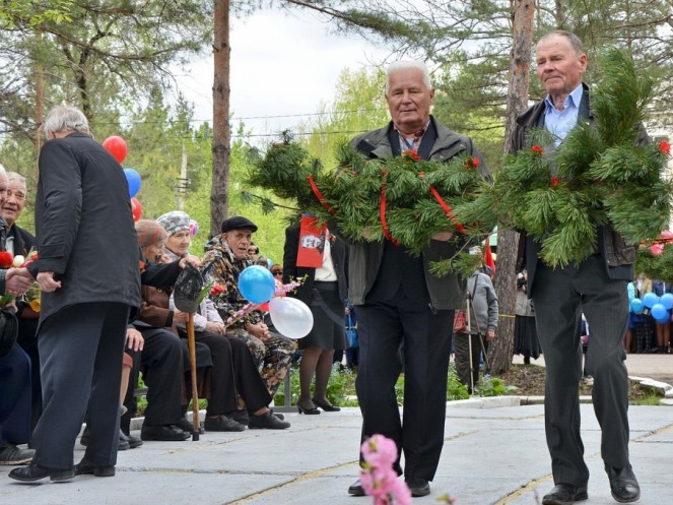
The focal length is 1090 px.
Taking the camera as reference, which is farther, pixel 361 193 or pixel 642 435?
pixel 642 435

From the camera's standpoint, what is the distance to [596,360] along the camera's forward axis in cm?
477

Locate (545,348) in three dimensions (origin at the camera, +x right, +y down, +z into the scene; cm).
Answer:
(95, 43, 495)

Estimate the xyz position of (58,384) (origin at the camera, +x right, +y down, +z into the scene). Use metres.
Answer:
(-1.49, 0.71, 5.85)

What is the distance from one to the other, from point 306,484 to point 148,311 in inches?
118

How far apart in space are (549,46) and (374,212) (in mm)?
1096

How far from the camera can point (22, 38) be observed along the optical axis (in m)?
18.7

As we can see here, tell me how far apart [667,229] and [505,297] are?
12244 millimetres

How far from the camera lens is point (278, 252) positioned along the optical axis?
4535cm

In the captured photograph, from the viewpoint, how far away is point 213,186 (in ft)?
49.0

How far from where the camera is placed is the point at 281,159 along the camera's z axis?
5.04m

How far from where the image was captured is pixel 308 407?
35.0ft

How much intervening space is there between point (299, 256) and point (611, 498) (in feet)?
19.0

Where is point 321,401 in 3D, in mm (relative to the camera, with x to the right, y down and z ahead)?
(-152, 1493, 10938)

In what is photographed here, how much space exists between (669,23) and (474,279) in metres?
7.97

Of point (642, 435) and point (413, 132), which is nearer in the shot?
point (413, 132)

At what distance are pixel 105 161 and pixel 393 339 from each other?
1.98 m

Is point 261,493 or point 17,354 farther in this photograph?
point 17,354

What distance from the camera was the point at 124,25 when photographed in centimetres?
1807

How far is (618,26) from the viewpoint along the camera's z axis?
19.7 m

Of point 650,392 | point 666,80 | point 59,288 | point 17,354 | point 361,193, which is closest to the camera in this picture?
point 361,193

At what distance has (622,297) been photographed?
4743 mm

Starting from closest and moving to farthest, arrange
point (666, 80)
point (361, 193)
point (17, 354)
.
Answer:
1. point (361, 193)
2. point (17, 354)
3. point (666, 80)
